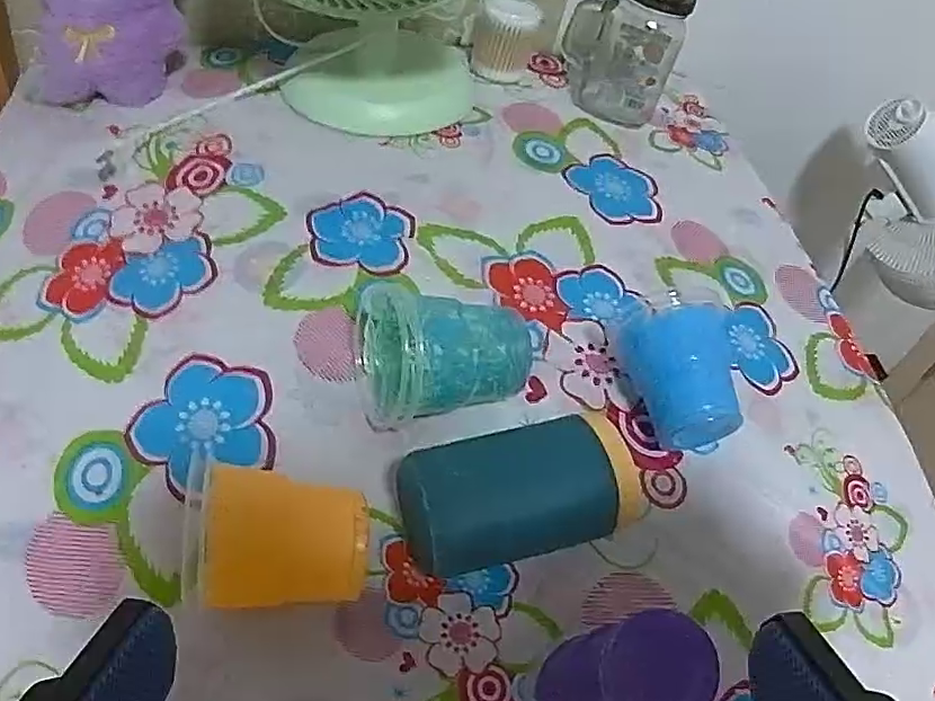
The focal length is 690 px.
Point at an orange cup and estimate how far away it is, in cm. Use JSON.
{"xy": [277, 552], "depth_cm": 27.6}
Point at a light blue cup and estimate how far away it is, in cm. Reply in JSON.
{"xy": [683, 372], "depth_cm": 37.8}
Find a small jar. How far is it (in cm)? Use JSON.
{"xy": [505, 36], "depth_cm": 57.2}
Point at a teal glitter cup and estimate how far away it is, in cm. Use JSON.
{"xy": [441, 355], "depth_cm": 34.3}
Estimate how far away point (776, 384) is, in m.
0.46
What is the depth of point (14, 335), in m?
0.37
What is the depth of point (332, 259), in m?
0.45
